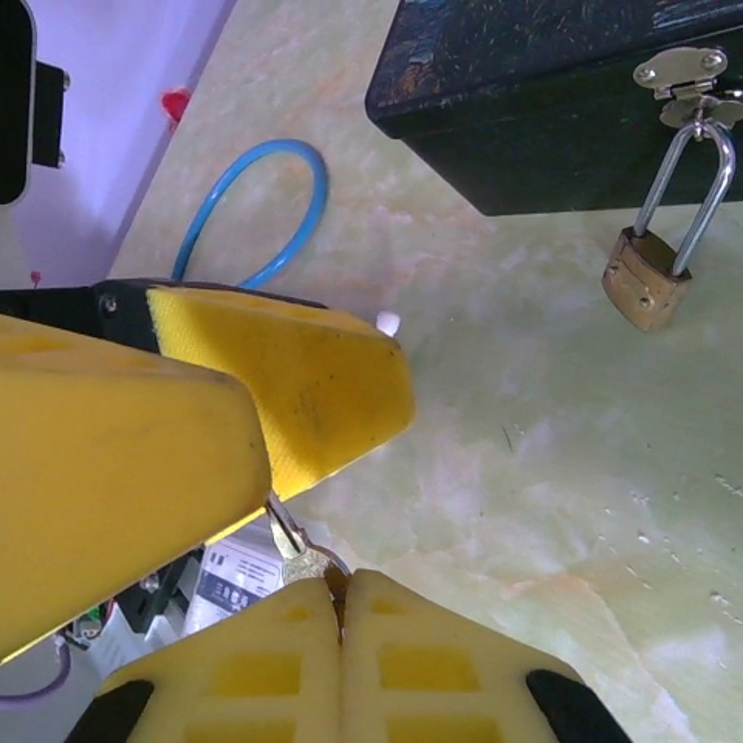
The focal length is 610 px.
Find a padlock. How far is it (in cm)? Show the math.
Location: (644, 279)
Opposite edges: (628, 318), (715, 123)
Apparent span = √((715 - 628)² + (318 - 123)²) = 214 px
Real span ≈ 7.1 cm
Distance = focal length · real span / apparent span = 610 · 7.1 / 214 = 20.2 cm
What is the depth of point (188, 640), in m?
0.07
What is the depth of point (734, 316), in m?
0.20
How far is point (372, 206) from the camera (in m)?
0.36
